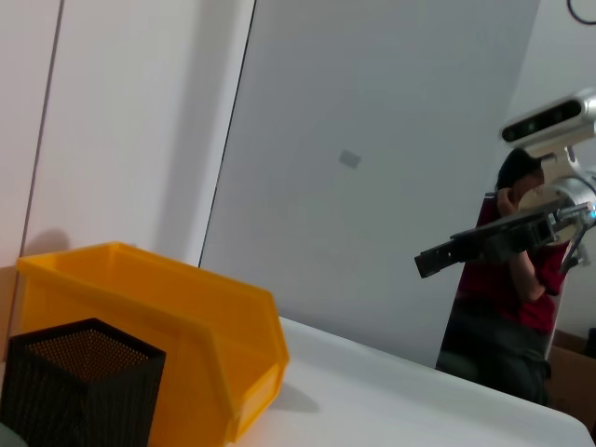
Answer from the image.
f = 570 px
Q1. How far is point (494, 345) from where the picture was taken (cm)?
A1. I'd say 192.1 centimetres.

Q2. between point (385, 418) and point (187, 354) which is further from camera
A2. Point (385, 418).

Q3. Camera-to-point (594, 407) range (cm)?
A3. Roughly 239.6 centimetres from the viewpoint.

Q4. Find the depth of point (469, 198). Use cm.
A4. I'd estimate 80.9 centimetres.

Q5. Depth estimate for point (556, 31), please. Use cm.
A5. Approximately 252.7 centimetres.

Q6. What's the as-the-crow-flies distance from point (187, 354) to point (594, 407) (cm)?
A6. The distance is about 246.5 centimetres.

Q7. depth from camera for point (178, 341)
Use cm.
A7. Roughly 44.3 centimetres.

